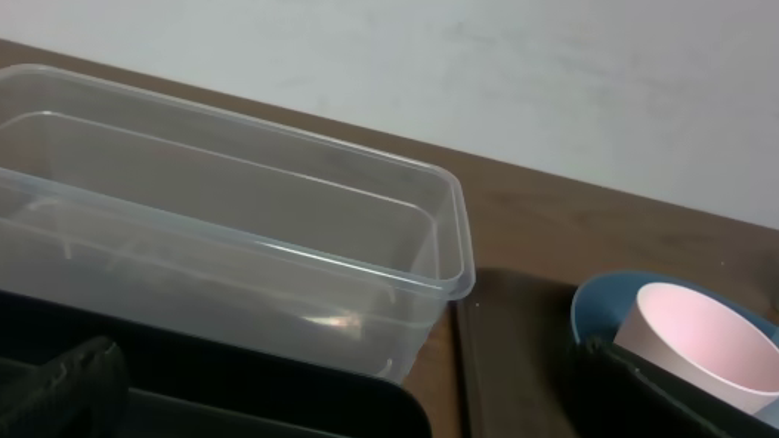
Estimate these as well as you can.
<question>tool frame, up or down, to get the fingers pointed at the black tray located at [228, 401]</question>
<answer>Down</answer>
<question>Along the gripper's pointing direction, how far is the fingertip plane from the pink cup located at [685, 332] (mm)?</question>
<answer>Around 146 millimeters</answer>
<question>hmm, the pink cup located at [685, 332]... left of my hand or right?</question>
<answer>Right</answer>
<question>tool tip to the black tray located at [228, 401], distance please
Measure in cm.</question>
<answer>Around 18.4 centimeters</answer>
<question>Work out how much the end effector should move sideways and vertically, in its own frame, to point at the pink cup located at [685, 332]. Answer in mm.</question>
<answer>201 millimeters right, 124 millimeters down</answer>
